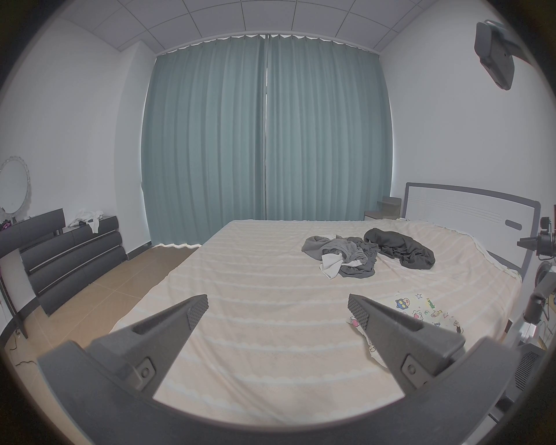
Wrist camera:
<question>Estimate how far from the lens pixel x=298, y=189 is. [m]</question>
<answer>1.68 m</answer>
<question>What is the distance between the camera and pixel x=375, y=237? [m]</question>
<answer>0.80 m</answer>
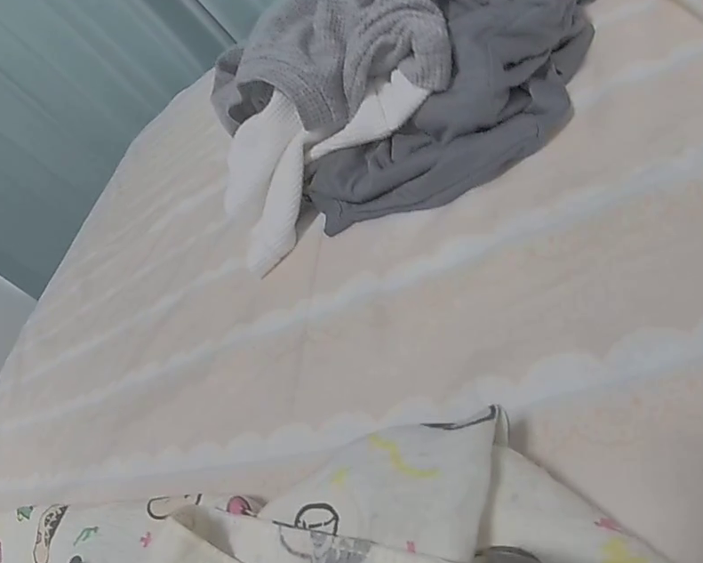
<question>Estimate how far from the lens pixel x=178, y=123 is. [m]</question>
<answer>0.90 m</answer>
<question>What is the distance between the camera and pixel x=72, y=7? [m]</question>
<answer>1.17 m</answer>
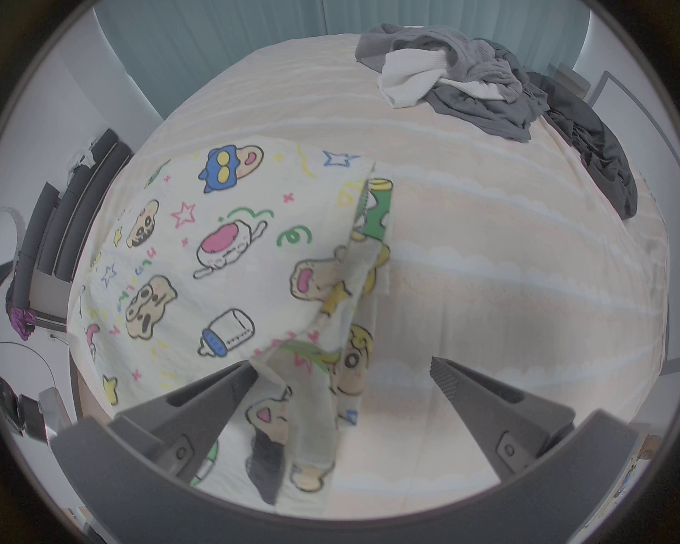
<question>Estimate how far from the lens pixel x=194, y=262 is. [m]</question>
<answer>0.11 m</answer>
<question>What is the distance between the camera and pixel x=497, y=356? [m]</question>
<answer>0.09 m</answer>
